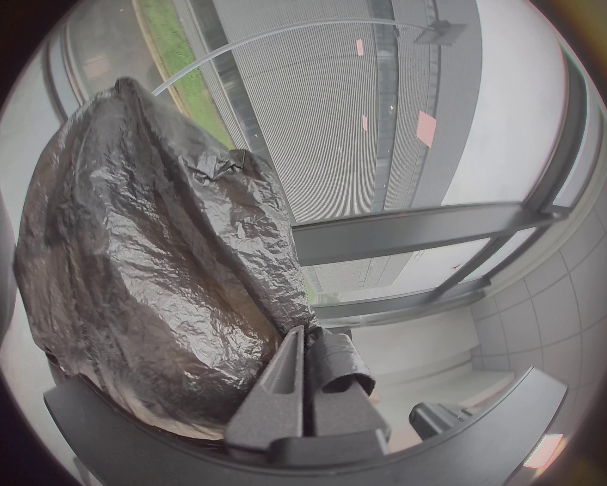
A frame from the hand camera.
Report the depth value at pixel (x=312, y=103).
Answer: 12.5 in
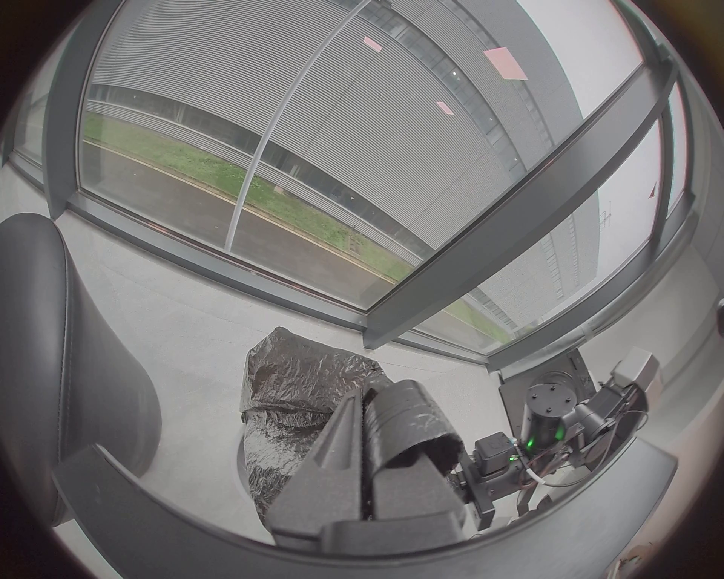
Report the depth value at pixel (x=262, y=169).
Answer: 16.0 in
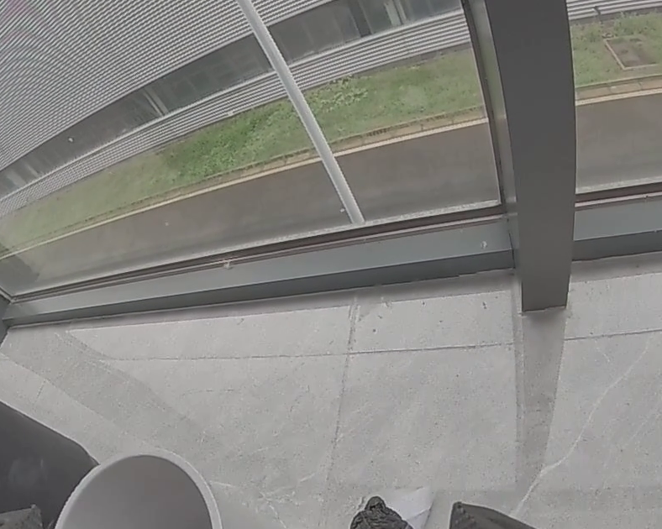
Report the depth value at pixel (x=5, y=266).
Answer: 39.5 in
